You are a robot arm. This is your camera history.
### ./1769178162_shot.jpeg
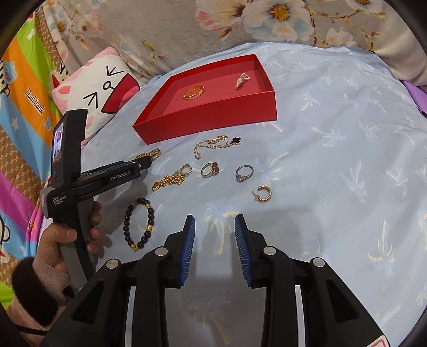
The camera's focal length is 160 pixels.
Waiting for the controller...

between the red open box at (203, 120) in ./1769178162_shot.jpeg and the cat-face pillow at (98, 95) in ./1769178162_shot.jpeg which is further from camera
the cat-face pillow
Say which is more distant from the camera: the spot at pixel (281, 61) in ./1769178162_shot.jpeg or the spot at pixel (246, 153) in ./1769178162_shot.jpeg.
the spot at pixel (281, 61) in ./1769178162_shot.jpeg
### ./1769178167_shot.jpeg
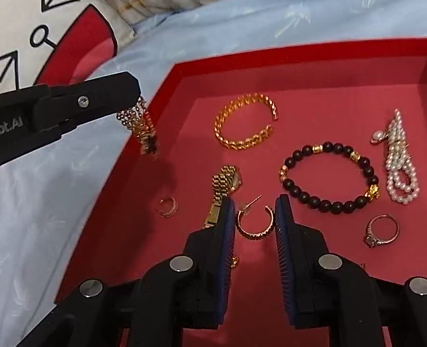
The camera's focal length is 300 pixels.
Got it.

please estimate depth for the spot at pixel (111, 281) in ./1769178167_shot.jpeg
approx. 8.5in
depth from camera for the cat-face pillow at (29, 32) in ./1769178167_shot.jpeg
approx. 14.9in
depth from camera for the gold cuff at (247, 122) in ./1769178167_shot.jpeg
approx. 10.2in
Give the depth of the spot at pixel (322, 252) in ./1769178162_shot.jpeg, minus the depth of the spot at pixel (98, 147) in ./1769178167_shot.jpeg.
-8.9in
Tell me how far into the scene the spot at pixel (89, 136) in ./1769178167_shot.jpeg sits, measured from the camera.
approx. 14.3in
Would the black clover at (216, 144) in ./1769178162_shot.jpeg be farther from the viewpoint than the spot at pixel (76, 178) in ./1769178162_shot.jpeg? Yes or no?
yes
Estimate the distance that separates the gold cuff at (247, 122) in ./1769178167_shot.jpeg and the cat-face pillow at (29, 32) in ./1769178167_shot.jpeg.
approx. 15.7in
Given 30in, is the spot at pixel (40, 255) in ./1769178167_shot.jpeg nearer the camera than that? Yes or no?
yes
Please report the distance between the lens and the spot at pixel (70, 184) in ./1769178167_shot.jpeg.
approx. 12.6in
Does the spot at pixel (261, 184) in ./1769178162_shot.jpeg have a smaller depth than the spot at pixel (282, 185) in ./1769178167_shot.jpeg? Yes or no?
yes
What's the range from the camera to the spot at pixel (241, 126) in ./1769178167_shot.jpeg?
approx. 10.2in
